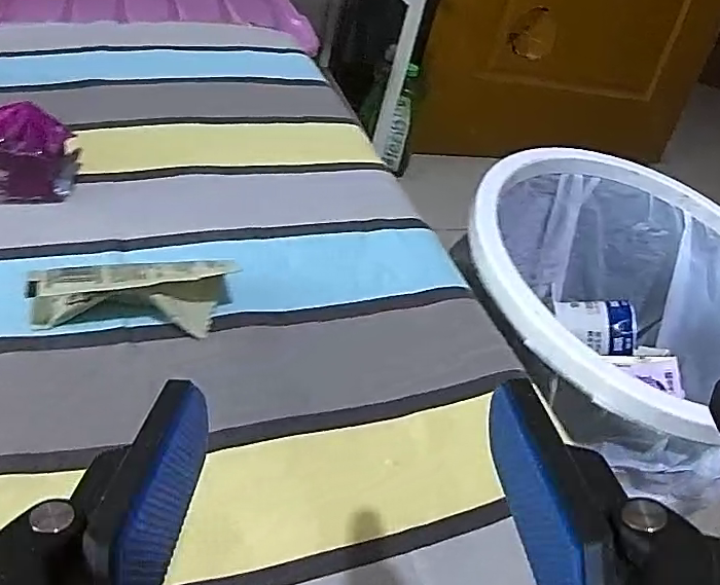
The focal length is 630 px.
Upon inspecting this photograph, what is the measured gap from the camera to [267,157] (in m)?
0.34

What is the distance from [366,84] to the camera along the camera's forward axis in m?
1.30

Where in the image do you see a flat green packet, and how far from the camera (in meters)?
(127, 295), 0.233 meters

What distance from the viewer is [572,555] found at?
75mm

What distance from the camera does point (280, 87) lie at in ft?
1.32

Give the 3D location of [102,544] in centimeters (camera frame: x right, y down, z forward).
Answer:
(-3.3, 3.4, 7.3)

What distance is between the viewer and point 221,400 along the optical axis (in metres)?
0.22

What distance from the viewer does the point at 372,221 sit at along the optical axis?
316 mm

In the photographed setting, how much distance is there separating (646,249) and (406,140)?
846mm

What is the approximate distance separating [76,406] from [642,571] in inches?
7.34

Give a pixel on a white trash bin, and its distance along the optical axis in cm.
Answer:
(567, 177), 42.2 cm

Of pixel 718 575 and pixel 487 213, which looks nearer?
pixel 718 575

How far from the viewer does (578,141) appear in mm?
1490

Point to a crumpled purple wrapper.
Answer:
(16, 153)

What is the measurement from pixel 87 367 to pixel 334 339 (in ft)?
0.32

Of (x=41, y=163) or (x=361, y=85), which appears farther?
(x=361, y=85)

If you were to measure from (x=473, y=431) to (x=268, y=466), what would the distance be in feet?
0.26

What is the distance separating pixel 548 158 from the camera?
1.326 ft

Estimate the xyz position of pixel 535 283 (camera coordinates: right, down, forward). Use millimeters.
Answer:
(129, -5, 455)

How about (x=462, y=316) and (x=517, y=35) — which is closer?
(x=462, y=316)
